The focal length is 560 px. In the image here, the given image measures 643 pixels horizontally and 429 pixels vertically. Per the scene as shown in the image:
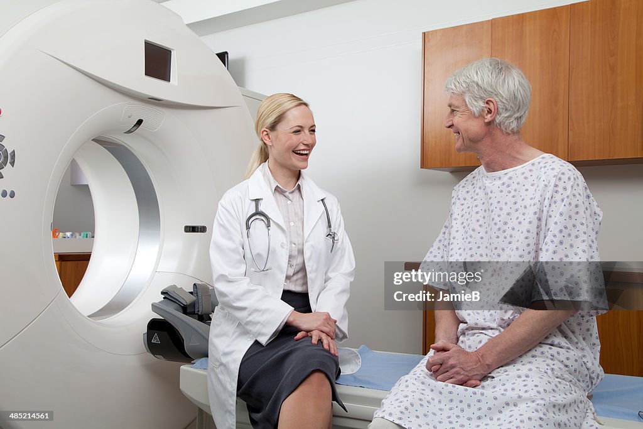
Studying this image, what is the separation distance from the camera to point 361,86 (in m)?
3.36

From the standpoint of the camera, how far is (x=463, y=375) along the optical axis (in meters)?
1.39

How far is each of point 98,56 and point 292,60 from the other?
188 centimetres

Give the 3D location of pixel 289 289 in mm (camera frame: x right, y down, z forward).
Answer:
(-104, 241, 1811)

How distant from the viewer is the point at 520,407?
4.11 ft

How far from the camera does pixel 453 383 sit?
54.6 inches

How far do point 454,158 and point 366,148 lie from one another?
29.4 inches

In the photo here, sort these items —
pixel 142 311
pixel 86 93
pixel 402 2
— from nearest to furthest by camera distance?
pixel 86 93
pixel 142 311
pixel 402 2

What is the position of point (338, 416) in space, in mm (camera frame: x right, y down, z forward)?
(49, 579, 1604)

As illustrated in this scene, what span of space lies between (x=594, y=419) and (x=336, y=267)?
0.89 metres

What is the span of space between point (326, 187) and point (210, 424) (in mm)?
1766

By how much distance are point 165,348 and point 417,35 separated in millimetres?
2185

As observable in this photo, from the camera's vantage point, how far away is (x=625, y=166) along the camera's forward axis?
2.66 meters

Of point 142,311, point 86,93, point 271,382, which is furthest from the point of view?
point 142,311

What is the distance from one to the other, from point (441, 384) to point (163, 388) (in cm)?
125

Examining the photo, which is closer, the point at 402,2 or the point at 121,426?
the point at 121,426

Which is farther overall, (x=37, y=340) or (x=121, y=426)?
(x=121, y=426)

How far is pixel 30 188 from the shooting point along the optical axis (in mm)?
1667

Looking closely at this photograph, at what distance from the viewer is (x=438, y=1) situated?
10.1 ft

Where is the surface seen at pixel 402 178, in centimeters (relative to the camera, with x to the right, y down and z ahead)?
(47, -21, 323)

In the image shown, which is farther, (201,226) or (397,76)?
(397,76)

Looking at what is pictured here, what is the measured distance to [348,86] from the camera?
3.41 metres

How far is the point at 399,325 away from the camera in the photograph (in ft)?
10.6
